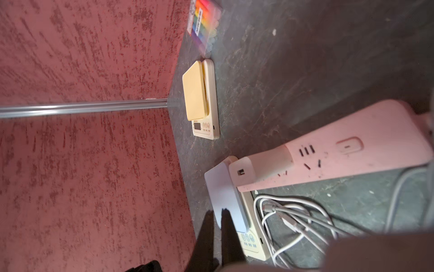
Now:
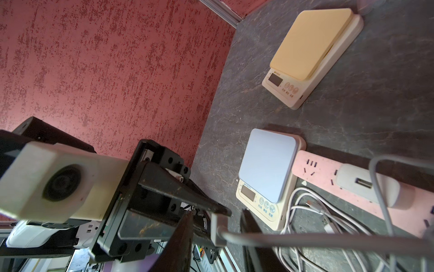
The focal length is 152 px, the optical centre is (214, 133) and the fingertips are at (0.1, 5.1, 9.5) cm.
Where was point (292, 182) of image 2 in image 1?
[248, 199]
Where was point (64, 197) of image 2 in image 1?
out of view
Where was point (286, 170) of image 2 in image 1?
[234, 193]
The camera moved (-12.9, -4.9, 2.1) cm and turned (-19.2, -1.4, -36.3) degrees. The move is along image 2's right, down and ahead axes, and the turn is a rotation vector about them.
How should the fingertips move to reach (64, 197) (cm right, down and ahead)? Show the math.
Same point in image 1: out of view, so can't triangulate
Estimated depth ≈ 9.0 cm
Right of the camera ≈ -8.8 cm
Down from the camera ≈ 3.5 cm
Offset = (right, down, depth) - fingertips = (-8.8, 3.5, 9.0) - (0.1, 5.1, 9.5) = (-8.9, -1.6, -0.5) cm
Between the fingers? no
